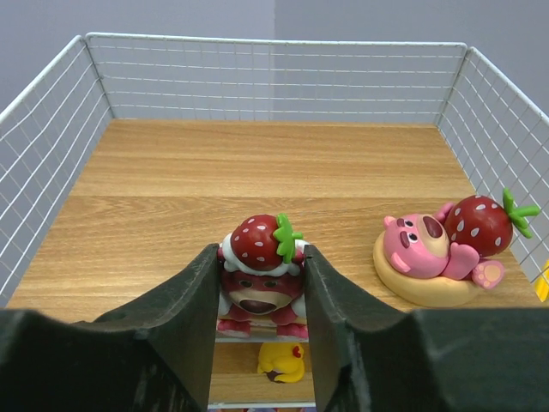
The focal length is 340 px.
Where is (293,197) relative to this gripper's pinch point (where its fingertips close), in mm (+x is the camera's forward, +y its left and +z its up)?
(84, -18, 26)

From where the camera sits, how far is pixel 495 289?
0.619ft

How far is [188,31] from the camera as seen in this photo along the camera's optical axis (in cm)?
54.0

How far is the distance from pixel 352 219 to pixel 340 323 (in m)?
0.16

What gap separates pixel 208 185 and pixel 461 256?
0.530ft

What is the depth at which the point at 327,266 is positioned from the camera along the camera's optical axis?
0.371 feet

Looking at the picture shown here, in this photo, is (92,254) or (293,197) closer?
(92,254)

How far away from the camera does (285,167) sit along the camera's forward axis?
254 millimetres

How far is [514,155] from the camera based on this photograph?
0.21 m

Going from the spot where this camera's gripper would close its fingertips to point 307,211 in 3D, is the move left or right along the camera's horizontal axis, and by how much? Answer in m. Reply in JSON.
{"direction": "right", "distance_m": 0.026}

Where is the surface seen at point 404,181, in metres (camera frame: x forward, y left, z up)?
(0.248, -0.094, 0.019)

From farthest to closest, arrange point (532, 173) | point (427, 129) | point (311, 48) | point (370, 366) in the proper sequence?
point (427, 129) → point (311, 48) → point (532, 173) → point (370, 366)

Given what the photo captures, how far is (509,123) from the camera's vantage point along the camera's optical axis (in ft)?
0.70

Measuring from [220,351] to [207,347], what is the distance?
0.24 m

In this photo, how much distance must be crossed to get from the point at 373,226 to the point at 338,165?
6.2 cm

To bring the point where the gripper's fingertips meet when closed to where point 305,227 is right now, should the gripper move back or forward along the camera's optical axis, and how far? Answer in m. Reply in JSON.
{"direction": "forward", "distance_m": 0.066}

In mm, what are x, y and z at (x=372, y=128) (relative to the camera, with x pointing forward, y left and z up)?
(294, -84, 69)

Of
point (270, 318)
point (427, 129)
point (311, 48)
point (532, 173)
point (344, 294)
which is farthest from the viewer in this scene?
point (427, 129)

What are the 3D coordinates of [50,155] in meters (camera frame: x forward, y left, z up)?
(0.208, 0.142, 0.032)

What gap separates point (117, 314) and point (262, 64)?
23.3 cm

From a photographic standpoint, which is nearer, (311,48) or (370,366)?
(370,366)

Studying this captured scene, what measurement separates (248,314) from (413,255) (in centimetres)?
8.6

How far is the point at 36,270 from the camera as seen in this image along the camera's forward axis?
0.19 m

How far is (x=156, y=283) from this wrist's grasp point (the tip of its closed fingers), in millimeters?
73

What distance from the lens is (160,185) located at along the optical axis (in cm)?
23.7

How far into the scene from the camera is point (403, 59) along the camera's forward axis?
0.857 ft
